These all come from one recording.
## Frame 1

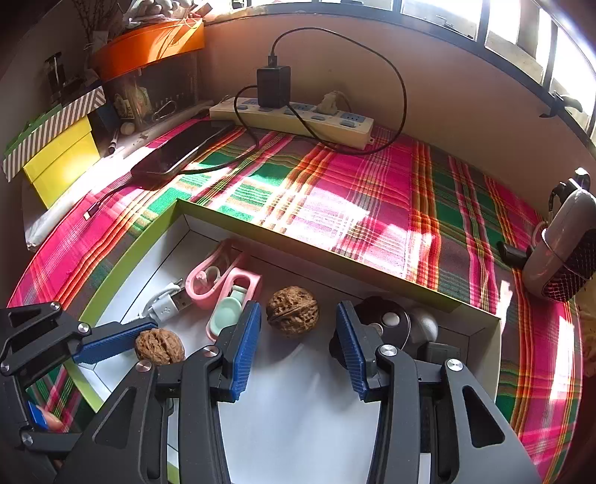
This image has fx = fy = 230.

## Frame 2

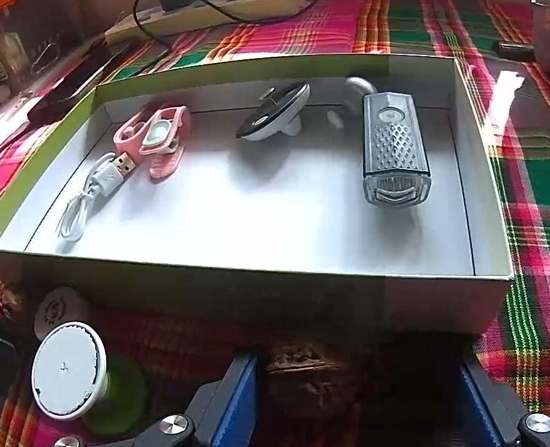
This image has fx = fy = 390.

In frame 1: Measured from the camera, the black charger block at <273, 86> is 269 millimetres away.
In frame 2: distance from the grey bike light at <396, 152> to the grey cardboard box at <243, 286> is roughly 83 millimetres
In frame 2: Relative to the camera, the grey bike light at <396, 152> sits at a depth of 149 millimetres.
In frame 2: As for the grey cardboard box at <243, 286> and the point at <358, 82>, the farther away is the point at <358, 82>.
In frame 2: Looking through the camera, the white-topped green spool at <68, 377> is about 104 millimetres away.
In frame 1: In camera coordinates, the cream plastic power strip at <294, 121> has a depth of 275 millimetres.
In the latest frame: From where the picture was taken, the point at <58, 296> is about 143 millimetres away.
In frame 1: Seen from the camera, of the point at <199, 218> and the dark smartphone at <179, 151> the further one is the dark smartphone at <179, 151>.
